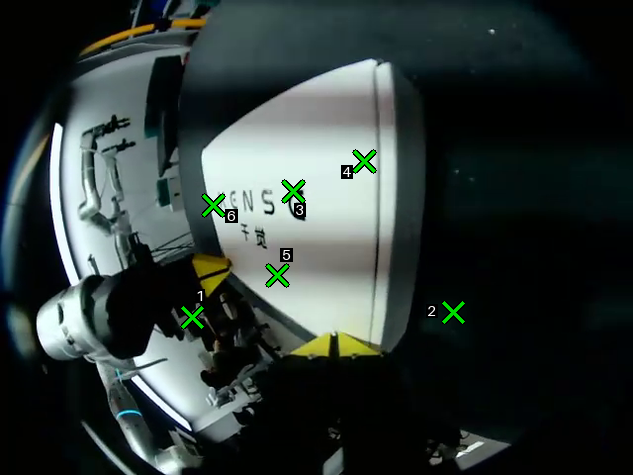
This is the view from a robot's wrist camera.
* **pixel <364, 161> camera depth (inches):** 2.6
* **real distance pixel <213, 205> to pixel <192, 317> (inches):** 130.5
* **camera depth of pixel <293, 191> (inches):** 3.7
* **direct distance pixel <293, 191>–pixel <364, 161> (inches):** 1.6
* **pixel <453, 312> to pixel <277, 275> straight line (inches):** 4.5
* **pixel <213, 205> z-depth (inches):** 7.1
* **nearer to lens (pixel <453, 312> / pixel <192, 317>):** pixel <453, 312>
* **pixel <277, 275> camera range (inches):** 5.3
